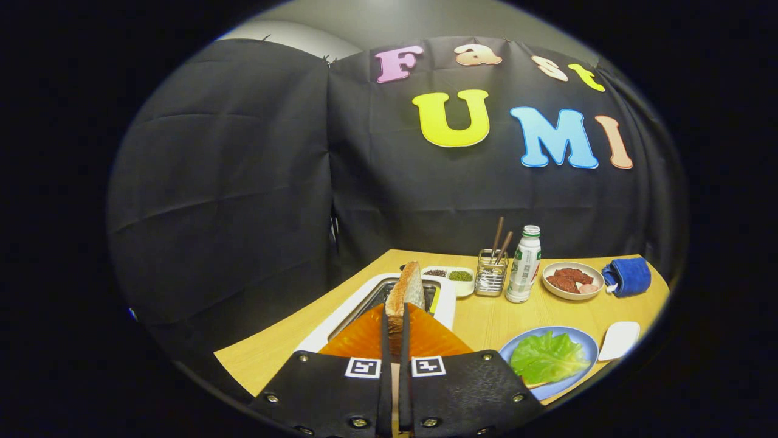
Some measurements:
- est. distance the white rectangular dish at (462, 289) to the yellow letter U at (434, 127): 71.3 cm
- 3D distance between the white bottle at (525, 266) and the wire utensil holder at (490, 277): 10.7 cm
